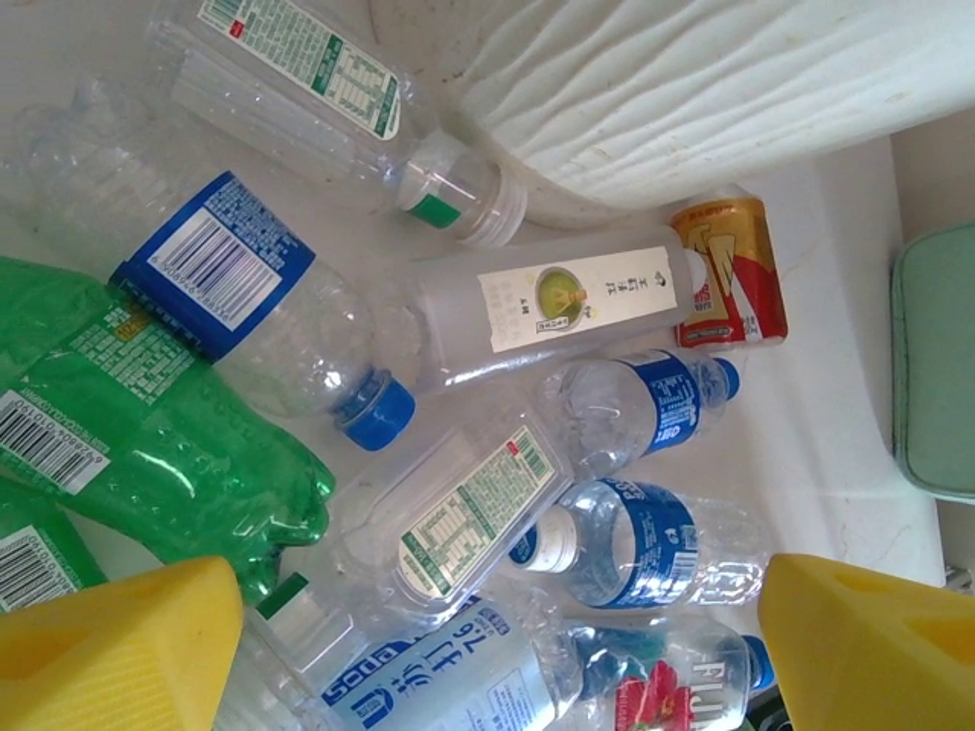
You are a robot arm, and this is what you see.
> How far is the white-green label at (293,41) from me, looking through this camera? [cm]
20.8
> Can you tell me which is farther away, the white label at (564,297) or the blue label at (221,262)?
white label
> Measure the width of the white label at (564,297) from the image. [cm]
3.2
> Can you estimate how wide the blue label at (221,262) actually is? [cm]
5.1
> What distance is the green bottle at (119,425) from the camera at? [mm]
168
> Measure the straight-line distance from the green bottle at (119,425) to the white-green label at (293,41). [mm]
141
